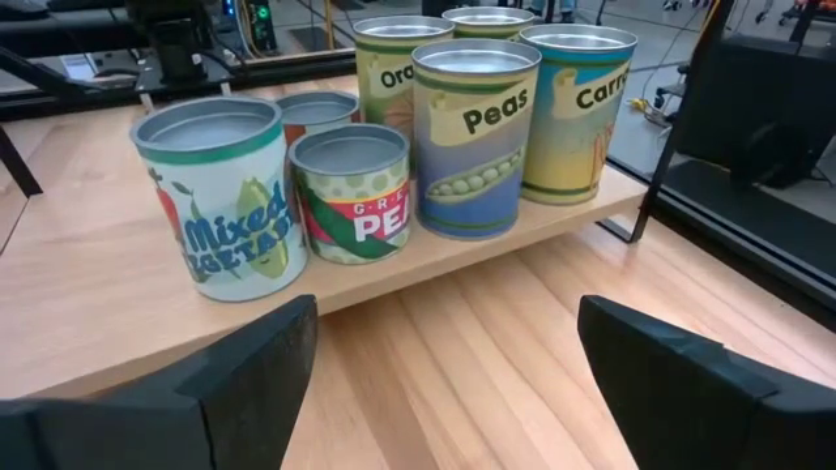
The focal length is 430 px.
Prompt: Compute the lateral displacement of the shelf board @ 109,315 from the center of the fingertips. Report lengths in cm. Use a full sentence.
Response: Lining my fingers up with the shelf board @ 109,315 takes a sideways move of 16.3 cm left.

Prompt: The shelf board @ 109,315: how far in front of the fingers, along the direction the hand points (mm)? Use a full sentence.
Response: The approach-axis offset between the TCP and the shelf board @ 109,315 is 87 mm.

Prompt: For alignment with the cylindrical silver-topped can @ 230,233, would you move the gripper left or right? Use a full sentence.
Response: To reach the cylindrical silver-topped can @ 230,233, the hand has to go left.

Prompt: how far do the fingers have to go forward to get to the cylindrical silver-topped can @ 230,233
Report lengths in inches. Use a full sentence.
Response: Projected onto the approach axis, the distance from the fingertips to the cylindrical silver-topped can @ 230,233 comes to 3.4 in.

